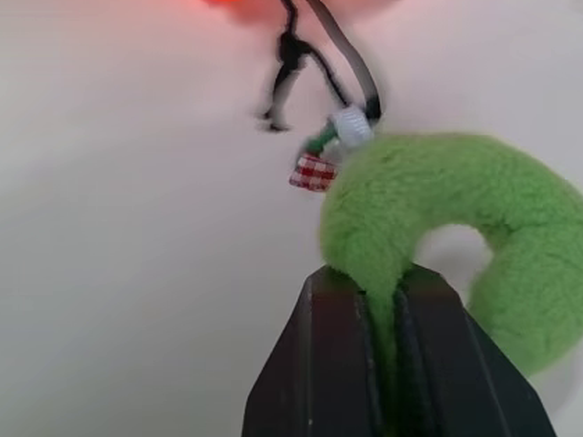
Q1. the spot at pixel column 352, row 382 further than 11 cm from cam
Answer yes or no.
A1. no

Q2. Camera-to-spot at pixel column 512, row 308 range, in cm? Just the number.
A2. 8.9

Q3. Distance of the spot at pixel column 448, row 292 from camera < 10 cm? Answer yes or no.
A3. yes

